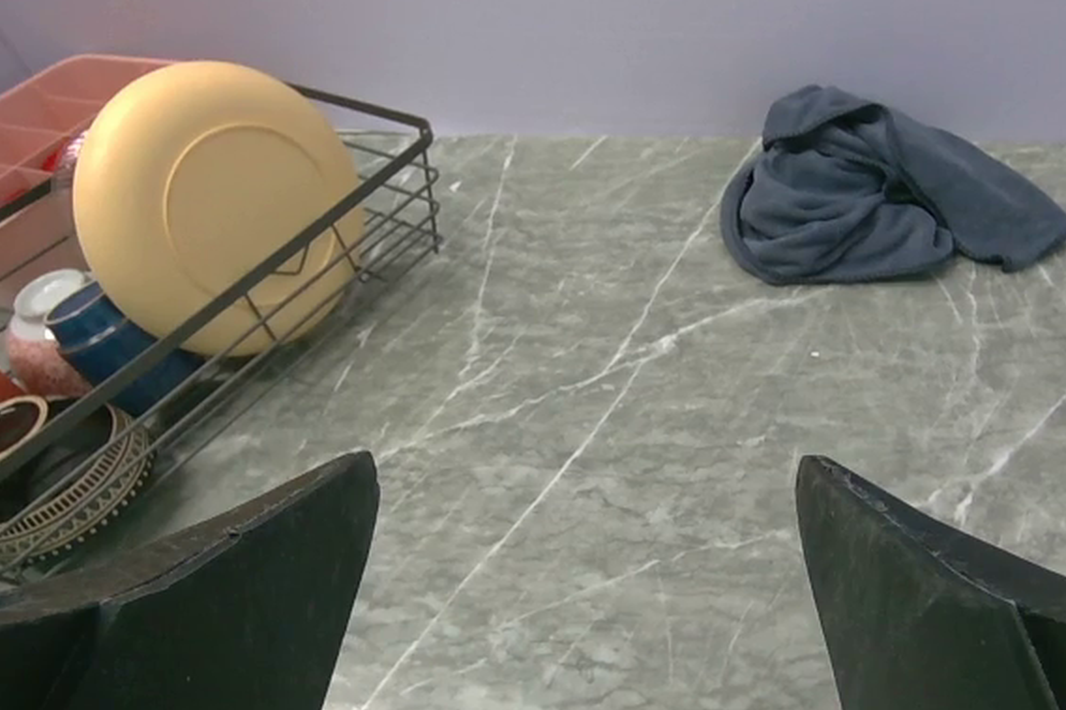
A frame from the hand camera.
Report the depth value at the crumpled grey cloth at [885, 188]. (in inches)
Somewhere near 21.5 in.
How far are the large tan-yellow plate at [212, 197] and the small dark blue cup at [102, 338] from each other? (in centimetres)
Straight line: 11.1 cm.
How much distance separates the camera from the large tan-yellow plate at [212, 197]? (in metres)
Looks like 0.465 m.
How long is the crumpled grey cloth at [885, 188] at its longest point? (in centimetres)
Approximately 22.5 cm.
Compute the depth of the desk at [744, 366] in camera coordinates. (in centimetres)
The depth is 49.8 cm.
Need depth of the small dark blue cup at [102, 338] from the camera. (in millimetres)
Roughly 455 mm.
